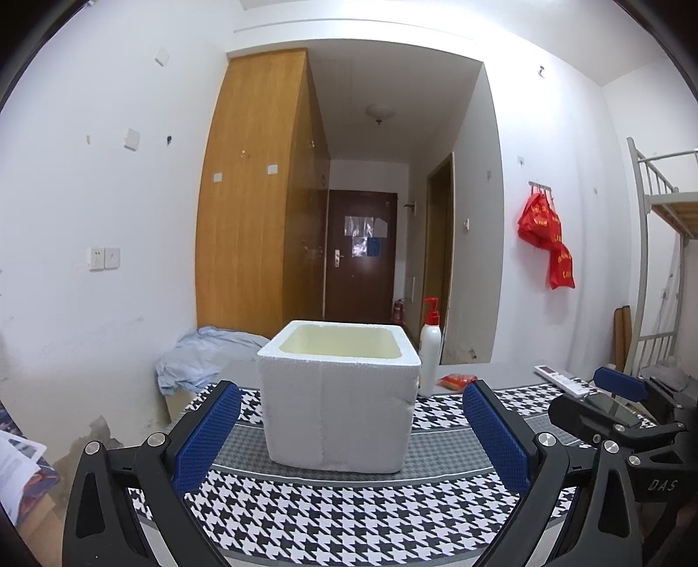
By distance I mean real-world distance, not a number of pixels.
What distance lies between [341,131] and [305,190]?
142.3cm

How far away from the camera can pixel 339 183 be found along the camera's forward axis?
3802 mm

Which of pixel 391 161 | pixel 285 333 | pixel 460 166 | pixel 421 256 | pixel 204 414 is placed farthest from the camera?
pixel 391 161

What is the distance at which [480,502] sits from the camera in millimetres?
227

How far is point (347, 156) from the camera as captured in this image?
3.626m

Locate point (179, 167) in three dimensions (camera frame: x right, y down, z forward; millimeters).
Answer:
(-947, -754, 1123)

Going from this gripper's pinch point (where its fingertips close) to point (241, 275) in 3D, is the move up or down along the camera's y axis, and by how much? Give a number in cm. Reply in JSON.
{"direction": "up", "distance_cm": 19.7}

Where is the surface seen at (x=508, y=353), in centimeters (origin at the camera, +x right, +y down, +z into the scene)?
(99.2, 31.5, 146.3)

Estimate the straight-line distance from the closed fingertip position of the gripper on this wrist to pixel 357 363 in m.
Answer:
0.145

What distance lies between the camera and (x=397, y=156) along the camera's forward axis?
3467 mm

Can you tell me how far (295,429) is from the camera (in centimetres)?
28.7

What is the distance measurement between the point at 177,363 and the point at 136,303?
1.161 feet

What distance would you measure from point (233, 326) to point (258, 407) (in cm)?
122.6

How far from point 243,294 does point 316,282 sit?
5.354ft

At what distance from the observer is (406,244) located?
3.908 metres

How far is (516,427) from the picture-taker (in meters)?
0.072

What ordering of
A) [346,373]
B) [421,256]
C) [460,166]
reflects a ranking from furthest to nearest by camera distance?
1. [421,256]
2. [460,166]
3. [346,373]

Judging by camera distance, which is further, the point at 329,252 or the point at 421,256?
the point at 329,252

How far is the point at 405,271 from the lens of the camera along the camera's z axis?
401.6cm

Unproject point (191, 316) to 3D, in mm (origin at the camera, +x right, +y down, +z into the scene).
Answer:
(-987, 80, 1457)

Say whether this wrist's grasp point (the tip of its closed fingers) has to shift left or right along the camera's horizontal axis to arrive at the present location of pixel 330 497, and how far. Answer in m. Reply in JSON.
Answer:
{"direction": "left", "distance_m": 0.023}

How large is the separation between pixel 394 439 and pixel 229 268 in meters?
1.468

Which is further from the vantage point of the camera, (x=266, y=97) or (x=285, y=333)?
(x=266, y=97)

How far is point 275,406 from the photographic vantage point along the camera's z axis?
0.927 feet

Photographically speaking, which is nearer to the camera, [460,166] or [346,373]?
[346,373]

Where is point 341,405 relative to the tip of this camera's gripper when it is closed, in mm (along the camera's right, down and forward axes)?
(-10, 78, 150)

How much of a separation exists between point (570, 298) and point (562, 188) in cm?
76.8
